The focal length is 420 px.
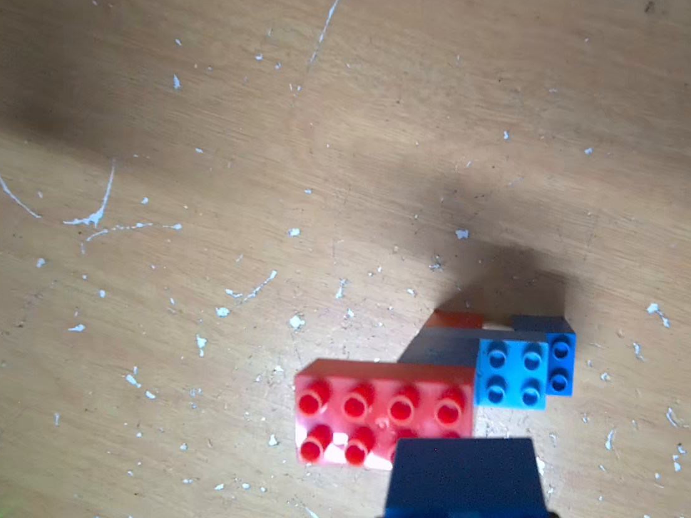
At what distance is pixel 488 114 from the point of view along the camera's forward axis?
232mm

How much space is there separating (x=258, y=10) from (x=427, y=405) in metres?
0.23

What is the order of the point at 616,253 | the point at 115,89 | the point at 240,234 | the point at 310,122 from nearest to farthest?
the point at 616,253 → the point at 310,122 → the point at 240,234 → the point at 115,89

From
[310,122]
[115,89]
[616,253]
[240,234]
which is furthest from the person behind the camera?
[115,89]

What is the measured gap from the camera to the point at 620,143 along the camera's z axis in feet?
0.68

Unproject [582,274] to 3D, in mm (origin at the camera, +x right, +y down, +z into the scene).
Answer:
(136, 8, 218)

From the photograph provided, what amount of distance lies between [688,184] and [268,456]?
0.994 feet

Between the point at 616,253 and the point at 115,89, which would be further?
the point at 115,89

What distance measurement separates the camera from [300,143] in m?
0.27

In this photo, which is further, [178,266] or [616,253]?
[178,266]

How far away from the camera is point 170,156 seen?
30.0 cm

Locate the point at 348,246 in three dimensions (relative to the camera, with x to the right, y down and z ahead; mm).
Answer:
(5, -6, 265)

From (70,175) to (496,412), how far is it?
0.30 m

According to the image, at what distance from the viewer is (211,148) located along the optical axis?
29.1 centimetres

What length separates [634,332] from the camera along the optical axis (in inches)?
8.25

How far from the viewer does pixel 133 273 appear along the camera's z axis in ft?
1.04

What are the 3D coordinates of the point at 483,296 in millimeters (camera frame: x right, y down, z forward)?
(83, 20, 239)

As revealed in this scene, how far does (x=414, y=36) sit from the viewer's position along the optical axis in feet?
0.80

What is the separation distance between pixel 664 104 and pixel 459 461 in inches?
8.70

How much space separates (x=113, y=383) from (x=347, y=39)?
10.31 inches

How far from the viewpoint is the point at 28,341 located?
0.35m

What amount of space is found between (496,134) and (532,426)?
16.4 centimetres
